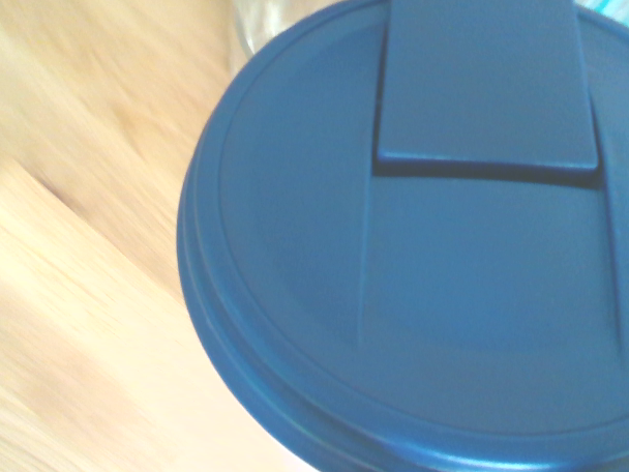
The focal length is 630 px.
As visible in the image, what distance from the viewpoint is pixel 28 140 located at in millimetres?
369

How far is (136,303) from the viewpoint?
1.271ft

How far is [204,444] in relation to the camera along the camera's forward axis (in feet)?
1.317

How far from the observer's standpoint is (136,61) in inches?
14.89

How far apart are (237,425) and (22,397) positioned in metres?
0.130

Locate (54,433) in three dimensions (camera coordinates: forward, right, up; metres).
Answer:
(0.381, -0.156, -0.119)

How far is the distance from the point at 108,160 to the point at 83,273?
2.74 inches

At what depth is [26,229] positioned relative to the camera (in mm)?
371

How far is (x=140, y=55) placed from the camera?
0.379m

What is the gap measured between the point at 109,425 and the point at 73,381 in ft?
0.115

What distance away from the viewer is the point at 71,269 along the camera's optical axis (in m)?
0.378

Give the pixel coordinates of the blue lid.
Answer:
[416, 252]

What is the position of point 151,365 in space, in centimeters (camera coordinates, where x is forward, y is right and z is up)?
(39.2, -10.1, -8.1)

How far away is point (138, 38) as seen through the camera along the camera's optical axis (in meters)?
0.378
